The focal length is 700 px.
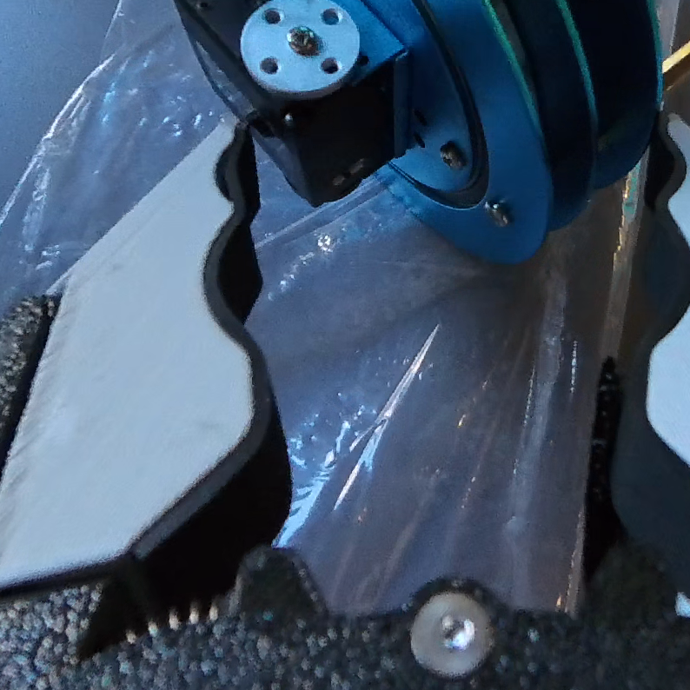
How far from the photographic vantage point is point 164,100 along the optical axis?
0.205m

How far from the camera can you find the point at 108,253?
10.1 centimetres

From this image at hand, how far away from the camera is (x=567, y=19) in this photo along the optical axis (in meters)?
0.092

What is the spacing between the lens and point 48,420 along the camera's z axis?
0.082 metres

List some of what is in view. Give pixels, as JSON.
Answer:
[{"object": "clear plastic bag", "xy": [404, 374]}]

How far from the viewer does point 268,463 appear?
0.079 metres

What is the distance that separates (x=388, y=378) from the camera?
0.187 m

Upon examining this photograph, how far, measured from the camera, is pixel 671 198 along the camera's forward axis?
0.315 ft

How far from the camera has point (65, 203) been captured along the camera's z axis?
0.660ft
